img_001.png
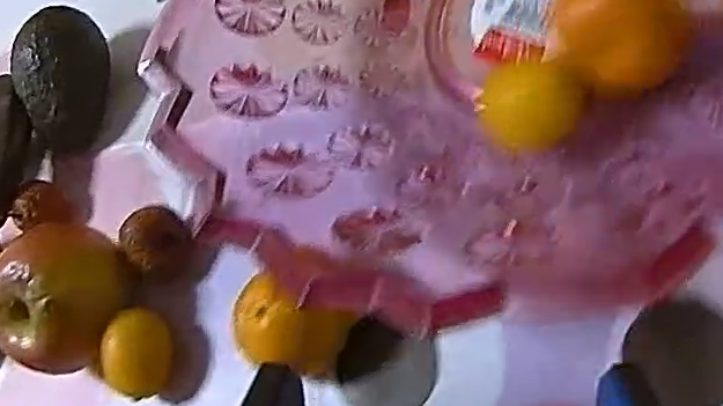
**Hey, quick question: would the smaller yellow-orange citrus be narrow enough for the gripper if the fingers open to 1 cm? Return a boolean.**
false

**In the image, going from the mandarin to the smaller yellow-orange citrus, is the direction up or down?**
down

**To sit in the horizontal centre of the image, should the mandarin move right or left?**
left

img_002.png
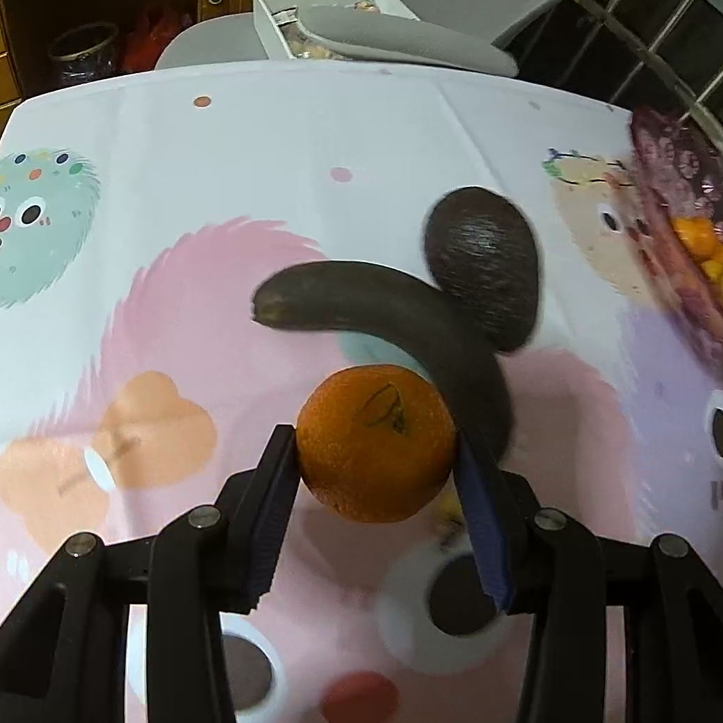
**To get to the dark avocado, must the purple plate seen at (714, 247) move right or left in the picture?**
left

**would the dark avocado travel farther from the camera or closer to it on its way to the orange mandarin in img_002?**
closer

